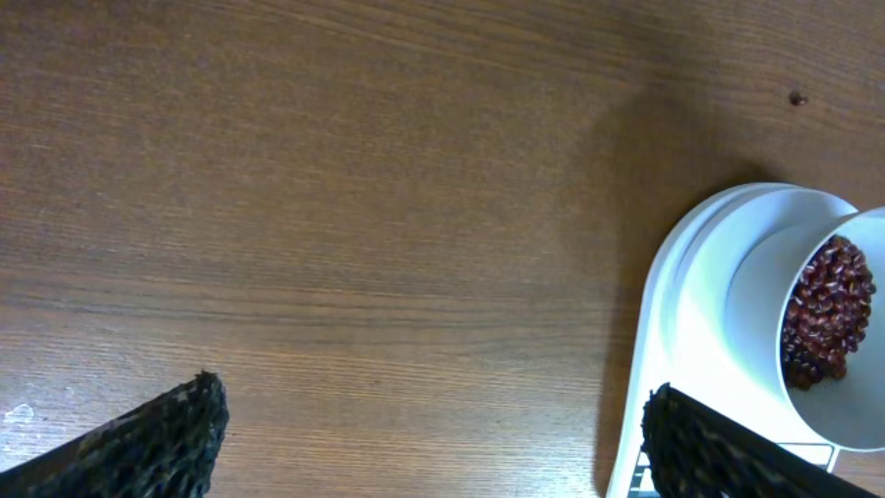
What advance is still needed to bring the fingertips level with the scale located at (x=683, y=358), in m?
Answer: 0.130 meters
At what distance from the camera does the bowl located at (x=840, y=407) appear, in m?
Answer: 0.245 meters
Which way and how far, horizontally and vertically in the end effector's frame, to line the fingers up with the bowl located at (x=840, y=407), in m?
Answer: right 0.219 meters / down 0.113 meters
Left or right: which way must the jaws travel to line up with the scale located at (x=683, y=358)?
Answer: right
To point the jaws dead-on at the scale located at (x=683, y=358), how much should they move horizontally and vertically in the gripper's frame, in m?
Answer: right 0.137 meters / down 0.095 meters
